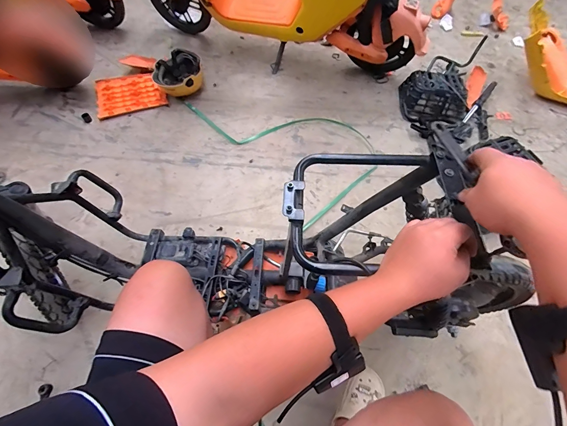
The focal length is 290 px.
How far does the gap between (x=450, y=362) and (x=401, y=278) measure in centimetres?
81.7

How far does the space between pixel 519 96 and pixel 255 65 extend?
4.749ft

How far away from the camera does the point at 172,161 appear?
4.236ft

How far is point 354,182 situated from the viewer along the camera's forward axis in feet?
4.23

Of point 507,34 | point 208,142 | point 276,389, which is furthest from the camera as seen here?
point 507,34

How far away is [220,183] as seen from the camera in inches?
48.56

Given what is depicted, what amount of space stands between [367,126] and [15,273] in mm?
1388

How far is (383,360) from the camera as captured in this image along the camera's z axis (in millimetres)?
921

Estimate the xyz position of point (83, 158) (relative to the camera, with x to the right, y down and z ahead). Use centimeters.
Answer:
(-85.2, -23.4, 125.1)

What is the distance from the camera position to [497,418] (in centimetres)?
80.6

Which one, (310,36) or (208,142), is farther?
(310,36)

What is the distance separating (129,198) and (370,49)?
1331mm

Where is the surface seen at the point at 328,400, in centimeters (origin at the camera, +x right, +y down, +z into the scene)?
(13.2, 54.4, 84.8)

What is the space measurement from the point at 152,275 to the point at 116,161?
96.3cm

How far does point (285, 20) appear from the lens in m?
1.53

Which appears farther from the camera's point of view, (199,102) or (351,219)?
(199,102)

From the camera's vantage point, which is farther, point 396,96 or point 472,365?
point 396,96

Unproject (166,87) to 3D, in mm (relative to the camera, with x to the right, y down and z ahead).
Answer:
(-541, -582, 1357)

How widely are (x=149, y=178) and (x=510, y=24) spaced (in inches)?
101.79

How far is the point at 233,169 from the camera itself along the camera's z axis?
50.73 inches

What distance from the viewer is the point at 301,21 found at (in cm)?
145.8

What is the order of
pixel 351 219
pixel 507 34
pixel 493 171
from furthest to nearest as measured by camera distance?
1. pixel 507 34
2. pixel 351 219
3. pixel 493 171

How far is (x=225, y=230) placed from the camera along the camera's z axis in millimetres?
1129
